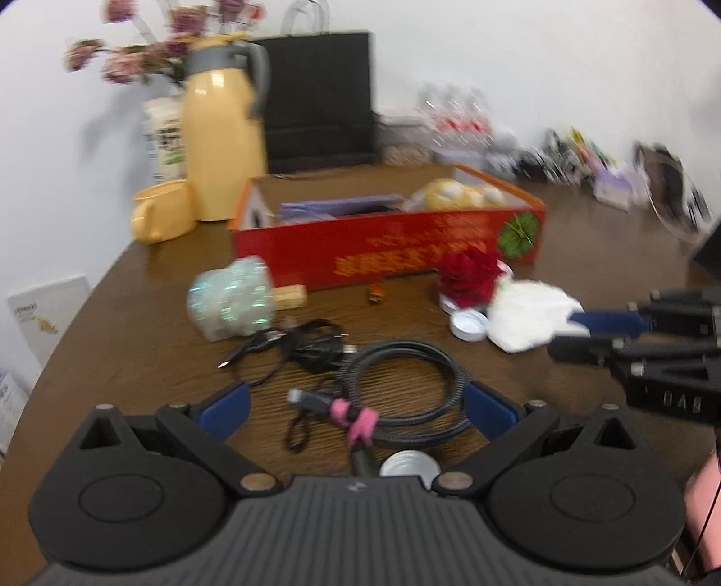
### How far does the spot at (x=347, y=414) lie from the point of view of this shot? [cm]
17.5

### Between the spot at (x=405, y=245) and the spot at (x=450, y=133), which is at greater depth?
spot at (x=450, y=133)

### In this photo, does the spot at (x=393, y=433) lie less than 30 cm from the point the shot was taken from? Return a boolean.
true

### How far is the spot at (x=99, y=170) from where the picture was taken? [cm]
59.8

### Tell me which of the spot at (x=324, y=86) and the spot at (x=93, y=244) is more distant from the lens.
spot at (x=93, y=244)

### How much is the distance from the spot at (x=450, y=133) to the spot at (x=324, y=86)? [cm]
32.0

### Checking: how far is the spot at (x=405, y=245) from the spot at (x=93, y=244)? [cm]
84.9

